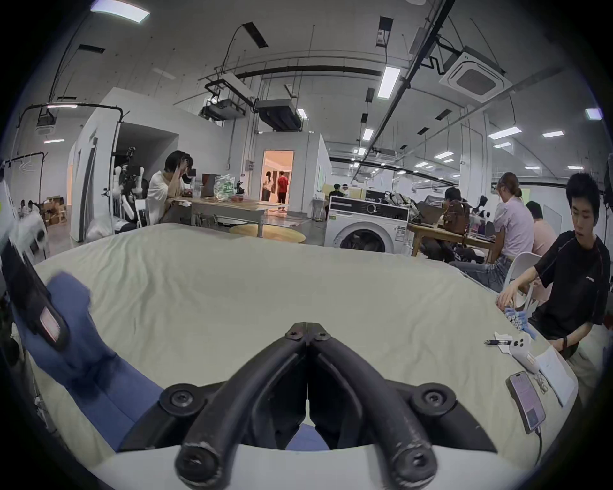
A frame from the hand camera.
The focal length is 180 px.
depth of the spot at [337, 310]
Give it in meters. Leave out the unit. 0.410
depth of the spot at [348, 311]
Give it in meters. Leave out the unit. 0.406
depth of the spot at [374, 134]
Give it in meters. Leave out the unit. 6.223
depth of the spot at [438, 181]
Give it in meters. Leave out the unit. 6.062
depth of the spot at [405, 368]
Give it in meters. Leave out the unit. 0.237
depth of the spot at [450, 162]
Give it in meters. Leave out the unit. 5.442
